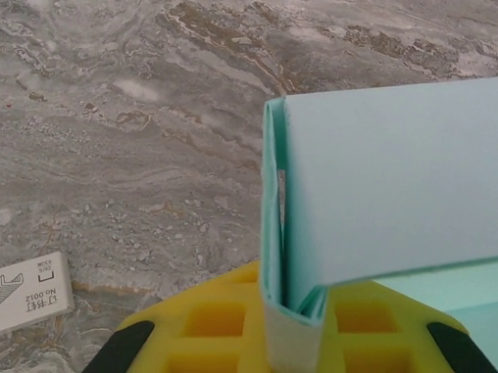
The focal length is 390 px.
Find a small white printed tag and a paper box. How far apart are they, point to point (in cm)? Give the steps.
Small white printed tag: pixel (15, 295), depth ≈ 19.0 cm
Paper box: pixel (436, 177), depth ≈ 6.6 cm
Gap across the image ≈ 17.6 cm
Depth gap = 19.0 − 6.6 = 12.4 cm
Distance = √(gap across the image² + depth gap²) = √(17.6² + 12.4²) = 21.5 cm
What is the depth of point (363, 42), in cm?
36.1
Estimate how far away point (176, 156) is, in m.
0.262
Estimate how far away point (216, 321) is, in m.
0.071
